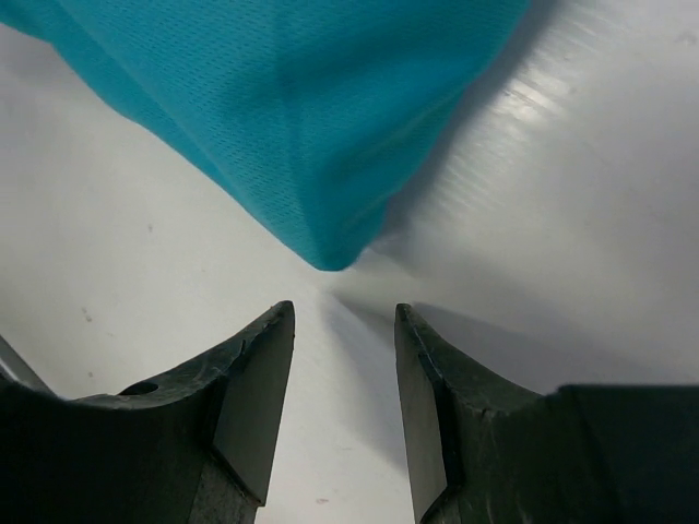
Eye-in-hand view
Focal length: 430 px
How much farther the spot at [364, 464] is than the t-shirt at [295, 109] from the camera: 8 cm.
The t-shirt at [295, 109] lies at a distance from the spot at [364, 464] of about 15 cm.
The estimated depth of the spot at [191, 427] from the camera is 6 cm.
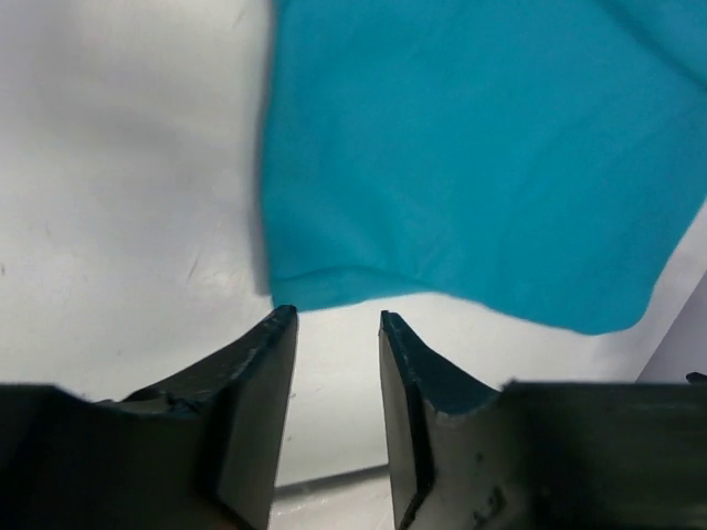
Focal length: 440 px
How much farther the spot at [577, 237] is than the spot at [438, 136] from the camera: 14 cm.
The spot at [577, 237] lies at a distance from the spot at [277, 152] of about 31 cm.
The estimated depth of the t-shirt at [476, 144] from the camera is 27 cm.
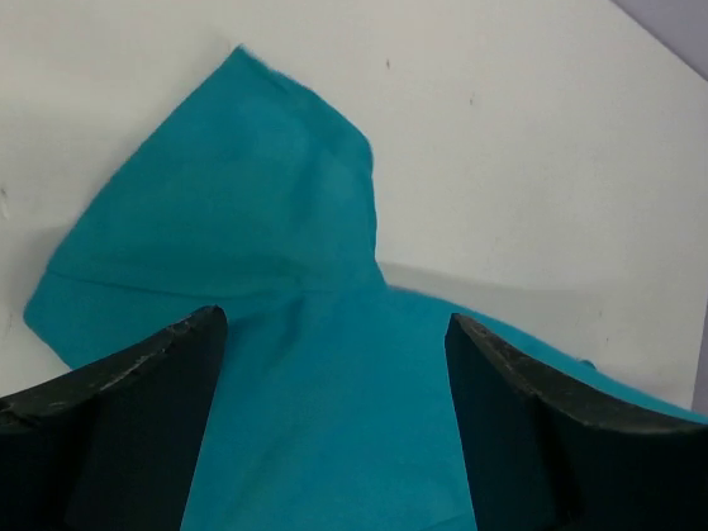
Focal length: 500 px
How much farther the white desk at [518, 124] is than the spot at [252, 241] from the camera: 14 cm.
The spot at [88, 47] lies at a distance from the spot at [524, 470] of about 24 cm.
The estimated depth of the spot at [3, 404] from the camera is 8 cm.
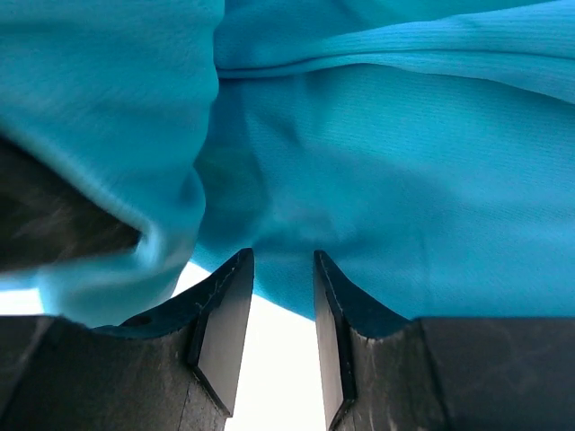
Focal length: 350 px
How much farther the t-shirt at [359, 180] is than the spot at [550, 109] from the camera: 3 cm.
The spot at [550, 109] lies at a distance from the t-shirt at [359, 180] of about 6 cm.
The estimated depth of the spot at [331, 266] from the camera is 12 cm.
